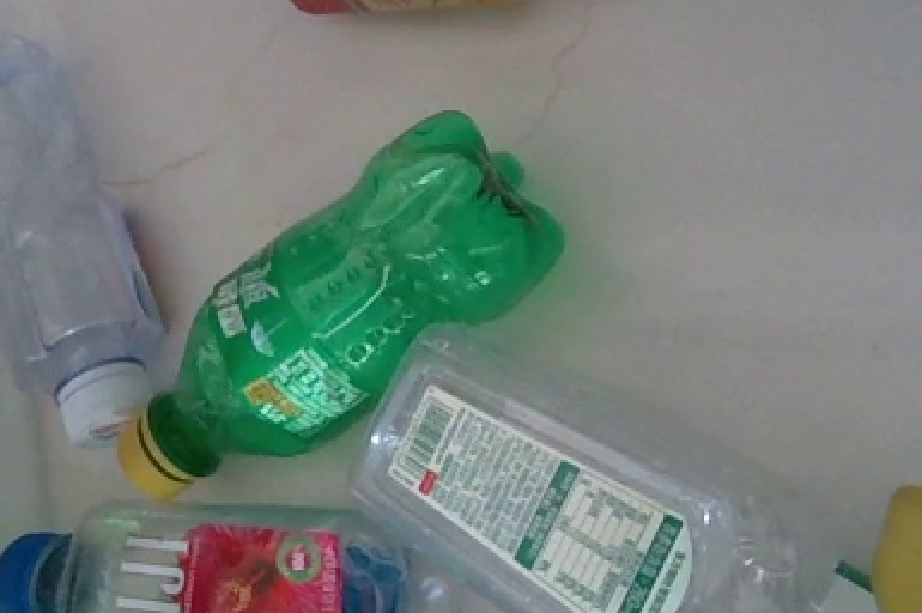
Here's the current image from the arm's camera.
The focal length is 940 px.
side offset the green bottle at (300,336): 3.1 centimeters left
viewer distance to the green bottle at (300,336): 26.8 centimeters
